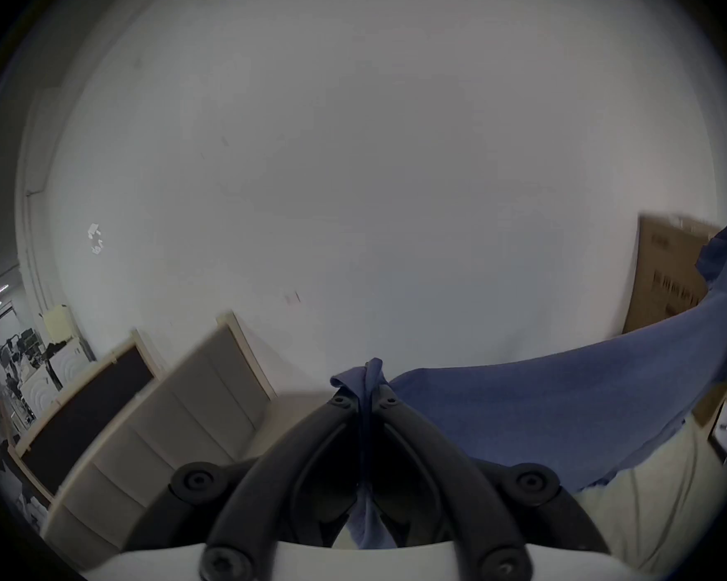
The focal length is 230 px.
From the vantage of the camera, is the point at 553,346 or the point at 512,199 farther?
the point at 553,346

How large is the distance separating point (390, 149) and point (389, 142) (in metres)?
0.019

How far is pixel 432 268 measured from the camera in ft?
1.963

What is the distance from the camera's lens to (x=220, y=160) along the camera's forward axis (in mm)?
559

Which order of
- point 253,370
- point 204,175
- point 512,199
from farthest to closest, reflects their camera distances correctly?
point 253,370, point 204,175, point 512,199

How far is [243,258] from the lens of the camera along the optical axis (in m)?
0.670

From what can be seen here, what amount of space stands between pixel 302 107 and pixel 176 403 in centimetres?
84.3

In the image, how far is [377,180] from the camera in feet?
1.752

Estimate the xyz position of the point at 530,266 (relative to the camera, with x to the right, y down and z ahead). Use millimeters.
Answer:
(466, -64, 547)

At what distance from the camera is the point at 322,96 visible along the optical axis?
1.511 ft

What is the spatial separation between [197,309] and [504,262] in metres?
1.078

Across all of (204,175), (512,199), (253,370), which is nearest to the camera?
(512,199)

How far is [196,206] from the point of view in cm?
62.6

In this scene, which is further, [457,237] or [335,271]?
[335,271]

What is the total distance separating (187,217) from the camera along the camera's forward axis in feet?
2.118

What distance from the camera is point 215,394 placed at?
578 millimetres

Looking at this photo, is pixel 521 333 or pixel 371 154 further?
pixel 521 333

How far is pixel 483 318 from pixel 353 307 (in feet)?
1.259

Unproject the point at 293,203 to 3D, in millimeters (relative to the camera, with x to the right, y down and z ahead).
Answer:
(-188, -233, 586)

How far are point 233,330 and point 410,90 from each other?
2.961 ft

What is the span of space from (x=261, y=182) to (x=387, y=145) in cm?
35.4

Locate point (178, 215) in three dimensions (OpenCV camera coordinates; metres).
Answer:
(-0.669, -0.266, 0.648)

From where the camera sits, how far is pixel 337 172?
0.539m
